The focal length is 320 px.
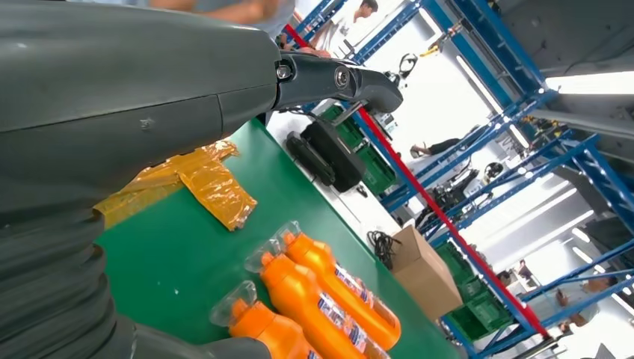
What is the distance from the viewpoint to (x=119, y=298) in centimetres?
32.0

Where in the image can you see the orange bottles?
[314, 287]
